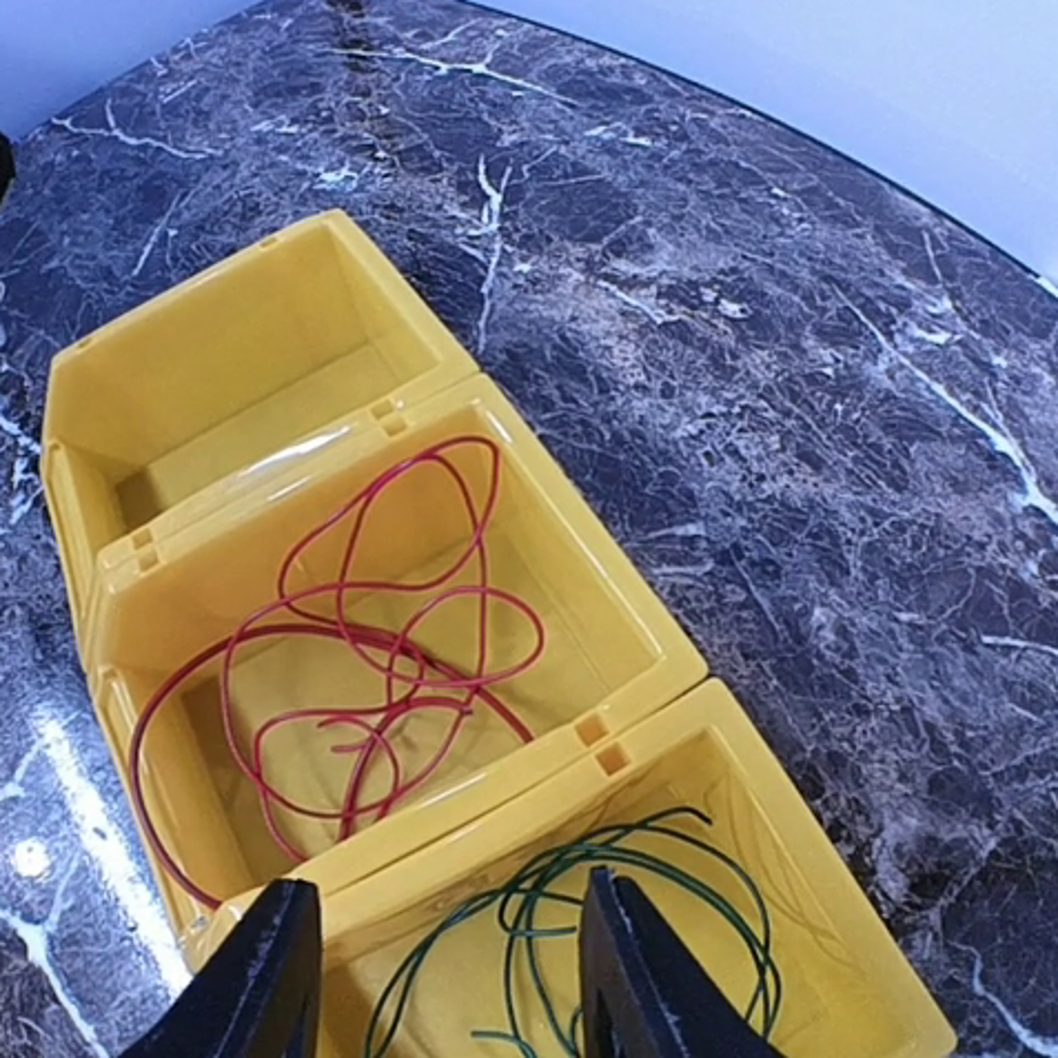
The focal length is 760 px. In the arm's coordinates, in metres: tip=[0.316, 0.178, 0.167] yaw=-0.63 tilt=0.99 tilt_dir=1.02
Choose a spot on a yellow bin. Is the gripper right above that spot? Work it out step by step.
Yellow bin: at (830, 959)
Going straight down, the gripper lands at: (511, 926)
Error right in the picture ≈ 0.087 m
Error up in the picture ≈ -0.019 m
Picture right, in the arm's axes = (cos(yaw), sin(yaw)) = (cos(-0.63), sin(-0.63)) = (0.808, -0.589)
Picture up, in the arm's axes = (-sin(yaw), cos(yaw)) = (0.589, 0.808)
Move = error right · picture right + error up · picture up = 0.087 · (0.808, -0.589) + (-0.019) · (0.589, 0.808) = (0.059, -0.067) m
Goal = tip + move = (0.316, 0.178) + (0.059, -0.067) = (0.375, 0.111) m
Distance to move = √(0.059² + (-0.067)²) = 0.089 m
Lined up (within 0.02 m)? 0.089 ≥ 0.02, so no
